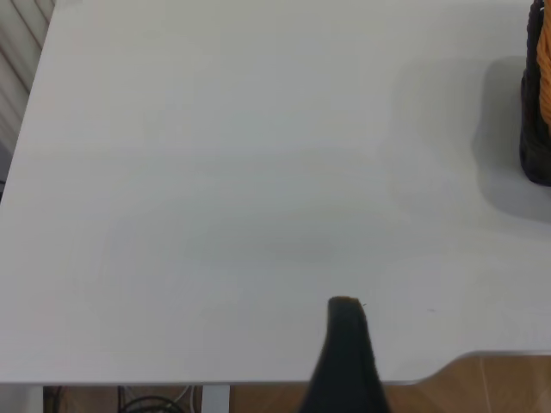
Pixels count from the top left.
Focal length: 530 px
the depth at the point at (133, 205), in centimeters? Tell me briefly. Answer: Looks like 54.2 centimetres.
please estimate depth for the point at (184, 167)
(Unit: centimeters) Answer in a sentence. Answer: I'd say 56.0 centimetres.
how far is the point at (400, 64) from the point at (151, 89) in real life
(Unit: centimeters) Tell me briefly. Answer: roughly 28.8 centimetres
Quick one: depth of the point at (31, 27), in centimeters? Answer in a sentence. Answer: It's roughly 65.0 centimetres from the lens.
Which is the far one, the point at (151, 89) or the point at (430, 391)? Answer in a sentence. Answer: That's the point at (430, 391).
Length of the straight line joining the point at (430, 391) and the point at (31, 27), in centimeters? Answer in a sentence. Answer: It comes to 108.3 centimetres.
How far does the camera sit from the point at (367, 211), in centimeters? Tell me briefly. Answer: Maybe 53.3 centimetres.
